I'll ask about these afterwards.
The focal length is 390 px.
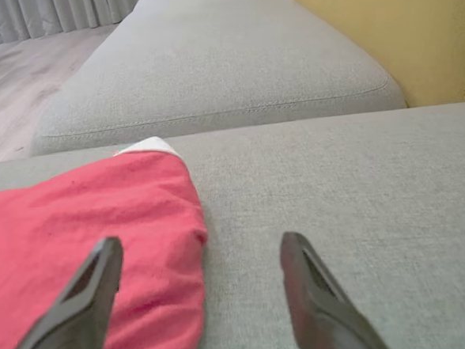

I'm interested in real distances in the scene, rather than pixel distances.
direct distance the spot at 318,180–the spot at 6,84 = 92.4 inches.
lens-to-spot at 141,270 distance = 6.8 inches.
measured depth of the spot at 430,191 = 10.2 inches.
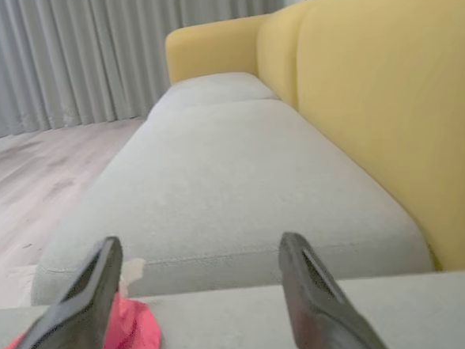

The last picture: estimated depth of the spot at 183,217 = 22.4 inches.
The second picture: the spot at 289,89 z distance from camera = 62.3 inches.
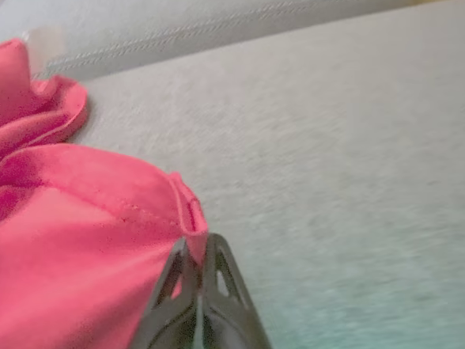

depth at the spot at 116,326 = 4.1 inches.
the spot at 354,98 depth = 8.0 inches.
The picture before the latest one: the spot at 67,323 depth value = 2.9 inches.
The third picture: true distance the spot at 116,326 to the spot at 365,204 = 3.8 inches.
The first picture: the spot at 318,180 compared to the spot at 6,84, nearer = The spot at 318,180.
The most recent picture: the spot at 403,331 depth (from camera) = 4.4 inches.
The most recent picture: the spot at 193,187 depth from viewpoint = 6.6 inches.
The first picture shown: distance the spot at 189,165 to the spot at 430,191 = 6.8 inches.
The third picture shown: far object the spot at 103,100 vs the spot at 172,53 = The spot at 172,53.
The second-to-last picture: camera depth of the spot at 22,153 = 108.4 inches.
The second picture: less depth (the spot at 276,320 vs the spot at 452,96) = The spot at 276,320.
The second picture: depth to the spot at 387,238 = 21.1 inches.
